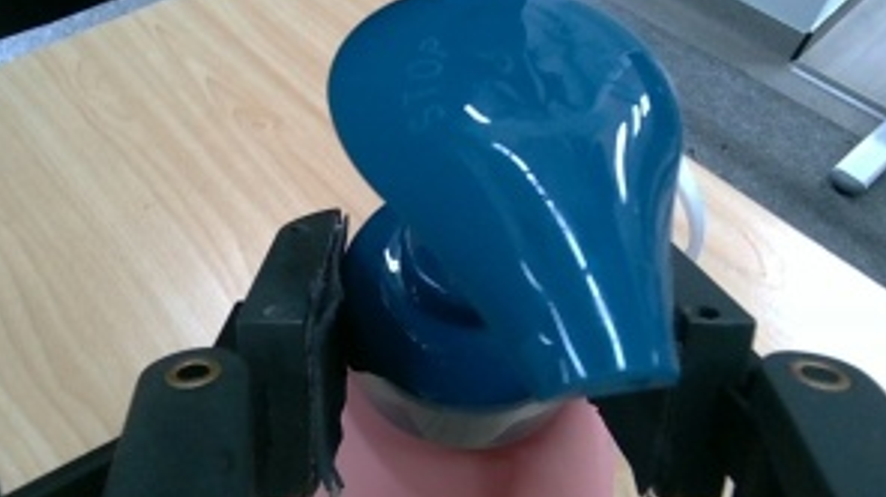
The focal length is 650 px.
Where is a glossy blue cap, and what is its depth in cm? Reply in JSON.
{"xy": [507, 115], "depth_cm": 6.5}
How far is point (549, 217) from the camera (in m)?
0.061
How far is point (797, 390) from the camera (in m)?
0.065
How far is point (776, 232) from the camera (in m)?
0.396
